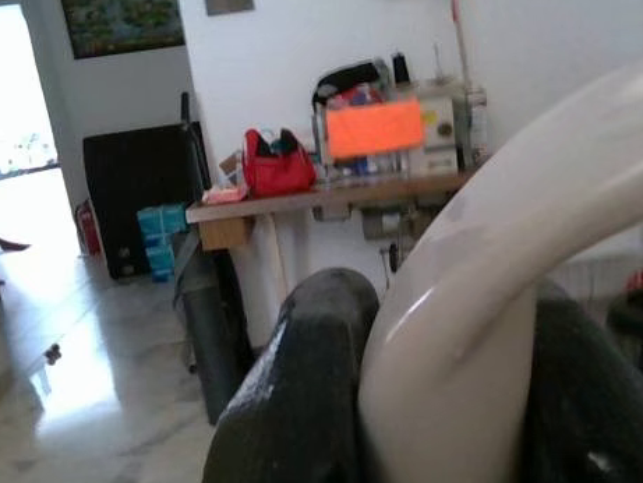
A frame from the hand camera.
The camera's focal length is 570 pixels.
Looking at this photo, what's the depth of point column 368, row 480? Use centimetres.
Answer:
Roughly 6.5 cm.
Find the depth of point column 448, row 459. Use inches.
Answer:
Roughly 2.4 in.
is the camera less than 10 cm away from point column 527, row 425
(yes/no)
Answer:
Yes.
